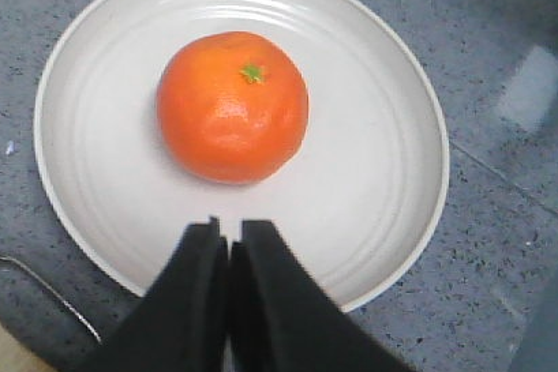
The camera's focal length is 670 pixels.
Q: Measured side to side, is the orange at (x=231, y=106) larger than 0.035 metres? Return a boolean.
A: true
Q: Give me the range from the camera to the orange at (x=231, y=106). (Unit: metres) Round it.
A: 0.29 metres
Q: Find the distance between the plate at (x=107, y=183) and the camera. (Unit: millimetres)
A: 319 millimetres
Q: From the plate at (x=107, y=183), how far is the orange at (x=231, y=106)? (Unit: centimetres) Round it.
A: 8 centimetres
